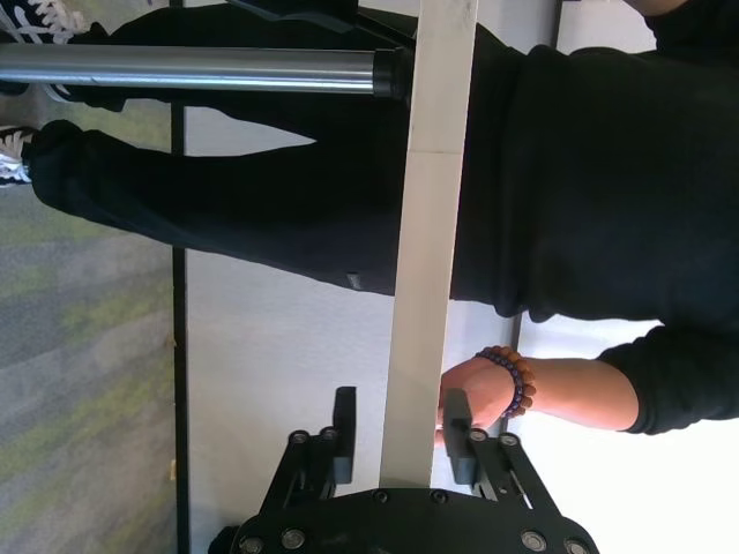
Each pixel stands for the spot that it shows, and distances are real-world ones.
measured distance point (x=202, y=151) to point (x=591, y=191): 1106 millimetres.
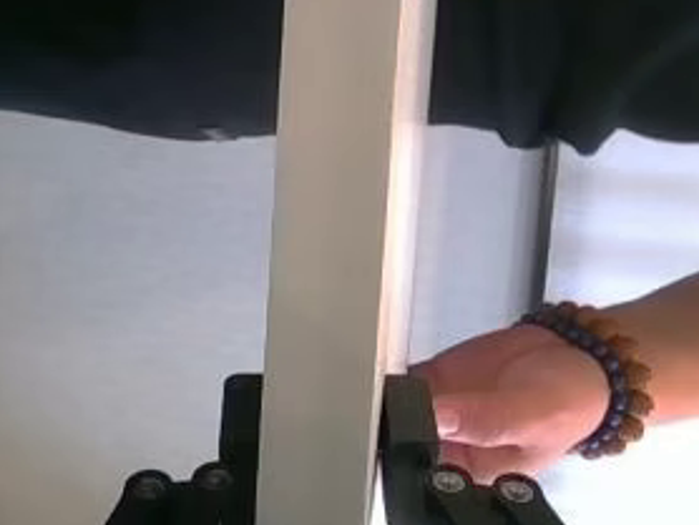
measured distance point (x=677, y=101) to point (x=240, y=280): 869 millimetres.
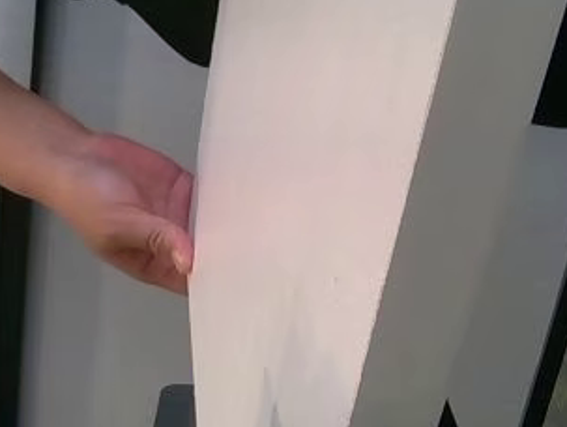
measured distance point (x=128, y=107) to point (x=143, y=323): 376 millimetres.
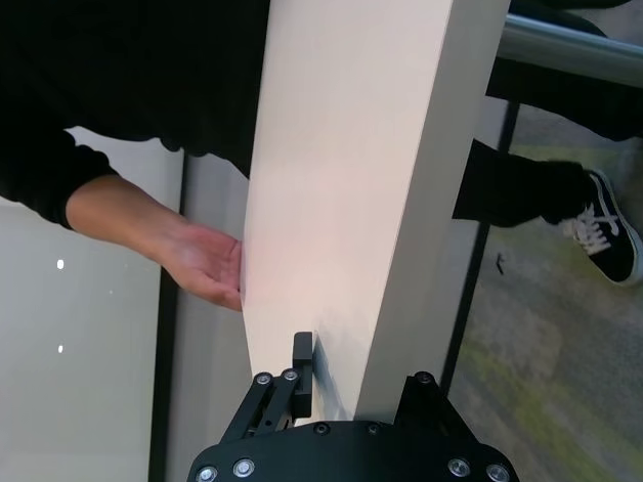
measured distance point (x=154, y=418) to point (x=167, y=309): 402 millimetres.
